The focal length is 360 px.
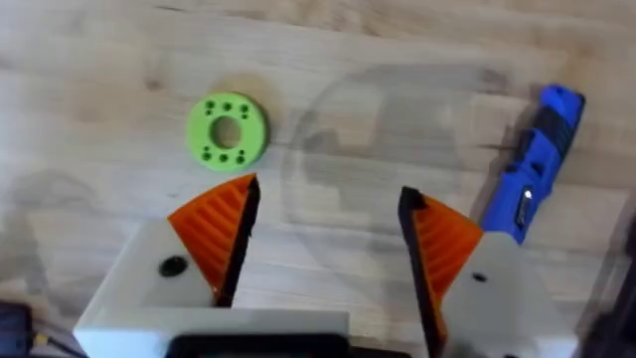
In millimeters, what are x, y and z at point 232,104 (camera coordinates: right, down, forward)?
(-100, -76, 402)

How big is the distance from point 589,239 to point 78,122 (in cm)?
62.0

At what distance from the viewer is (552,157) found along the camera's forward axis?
37.8 centimetres

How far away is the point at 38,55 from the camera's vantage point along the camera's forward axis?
0.415 metres

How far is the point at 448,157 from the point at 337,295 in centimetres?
21.6

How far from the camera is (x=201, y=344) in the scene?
0.115m

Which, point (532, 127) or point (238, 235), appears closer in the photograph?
point (238, 235)

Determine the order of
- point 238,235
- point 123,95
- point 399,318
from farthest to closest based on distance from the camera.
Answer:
point 399,318, point 123,95, point 238,235

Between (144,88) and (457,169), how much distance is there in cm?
37.3

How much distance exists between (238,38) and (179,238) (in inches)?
11.95

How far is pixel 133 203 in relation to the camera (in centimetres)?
44.3

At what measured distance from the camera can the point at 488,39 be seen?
15.56 inches

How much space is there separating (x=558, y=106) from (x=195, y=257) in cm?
38.4

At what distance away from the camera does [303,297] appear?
0.457 metres

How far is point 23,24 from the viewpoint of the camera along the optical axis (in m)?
0.410

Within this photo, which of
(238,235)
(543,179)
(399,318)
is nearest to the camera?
(238,235)

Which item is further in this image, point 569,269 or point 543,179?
point 569,269

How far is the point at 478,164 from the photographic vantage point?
0.420 meters

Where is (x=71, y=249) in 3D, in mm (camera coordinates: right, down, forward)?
(-316, 95, 457)

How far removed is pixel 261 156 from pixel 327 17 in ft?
0.564

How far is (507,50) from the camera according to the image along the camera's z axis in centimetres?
39.6

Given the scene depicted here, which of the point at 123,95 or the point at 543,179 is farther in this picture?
the point at 123,95

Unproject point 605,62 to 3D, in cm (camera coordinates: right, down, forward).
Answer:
(30.8, -12.1, 39.5)
